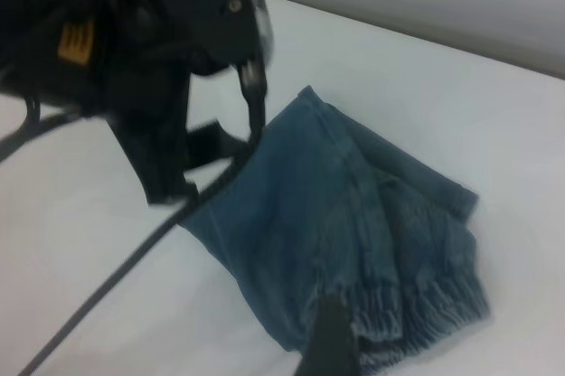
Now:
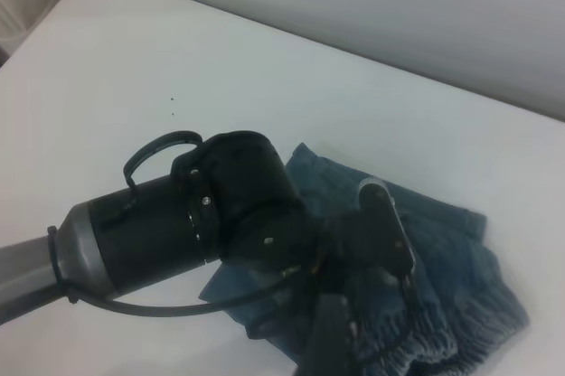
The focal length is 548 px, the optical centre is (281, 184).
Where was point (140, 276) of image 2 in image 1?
moved
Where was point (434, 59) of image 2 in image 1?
[429, 16]
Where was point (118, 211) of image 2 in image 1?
moved
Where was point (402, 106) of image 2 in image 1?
[395, 68]
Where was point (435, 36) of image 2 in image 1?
out of view
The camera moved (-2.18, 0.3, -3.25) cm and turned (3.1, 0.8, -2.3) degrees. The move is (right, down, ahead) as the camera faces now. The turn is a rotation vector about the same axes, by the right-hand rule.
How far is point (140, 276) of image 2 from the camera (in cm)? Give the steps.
Same point in image 1: it moved, so can't triangulate
Depth ≈ 34.5 cm
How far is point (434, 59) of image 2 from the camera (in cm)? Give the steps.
Same point in image 1: (429, 16)
Lens distortion: small
With the camera's turn undone = (429, 16) rotated by (-3.1, -0.8, 2.3) degrees = (425, 54)
Disparity in x = 425 - 434 = -9 px, too small to triangulate
Depth ≈ 71.7 cm
